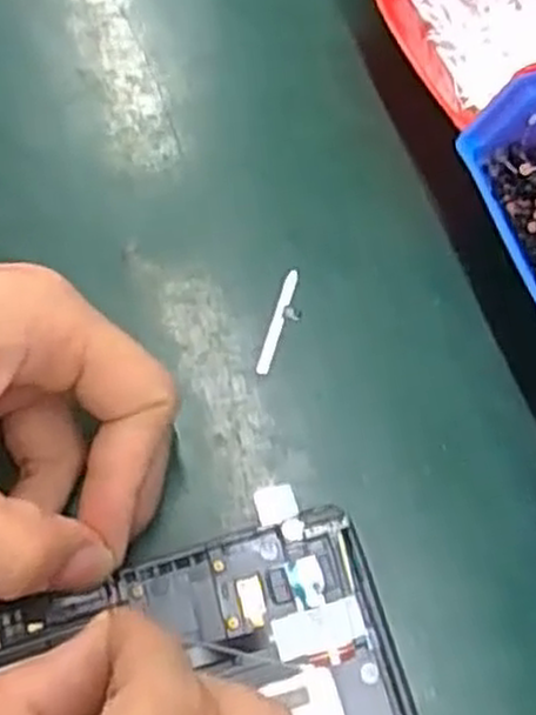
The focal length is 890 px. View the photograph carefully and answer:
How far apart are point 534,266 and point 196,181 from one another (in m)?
0.126

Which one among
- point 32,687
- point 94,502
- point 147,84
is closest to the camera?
point 32,687

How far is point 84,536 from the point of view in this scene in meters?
0.233

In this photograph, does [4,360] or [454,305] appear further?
[454,305]

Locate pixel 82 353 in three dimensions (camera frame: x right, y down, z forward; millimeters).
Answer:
(-47, -2, 232)

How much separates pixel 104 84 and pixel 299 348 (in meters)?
0.134

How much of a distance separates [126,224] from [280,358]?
75mm

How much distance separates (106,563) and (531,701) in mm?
125

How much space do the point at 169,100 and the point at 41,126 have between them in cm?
4.9

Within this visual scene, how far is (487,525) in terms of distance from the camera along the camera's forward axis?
0.904ft

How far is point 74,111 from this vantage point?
13.16 inches

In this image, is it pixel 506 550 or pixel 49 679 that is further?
pixel 506 550

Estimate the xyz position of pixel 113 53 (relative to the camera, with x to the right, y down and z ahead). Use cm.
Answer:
(-6.1, -12.0, 34.3)

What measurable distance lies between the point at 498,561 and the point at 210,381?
0.104 m

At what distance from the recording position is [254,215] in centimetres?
31.7

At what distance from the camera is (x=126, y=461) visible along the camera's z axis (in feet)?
0.789

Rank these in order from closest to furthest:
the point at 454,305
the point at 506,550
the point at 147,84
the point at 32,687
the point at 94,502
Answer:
the point at 32,687, the point at 94,502, the point at 506,550, the point at 454,305, the point at 147,84

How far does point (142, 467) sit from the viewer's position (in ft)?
0.793

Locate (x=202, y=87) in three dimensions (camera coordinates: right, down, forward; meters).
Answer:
(-0.025, -0.105, 0.339)

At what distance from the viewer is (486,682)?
26.2 cm

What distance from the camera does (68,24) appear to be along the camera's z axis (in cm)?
35.2

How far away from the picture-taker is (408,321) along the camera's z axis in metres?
0.302

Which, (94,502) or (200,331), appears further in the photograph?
(200,331)
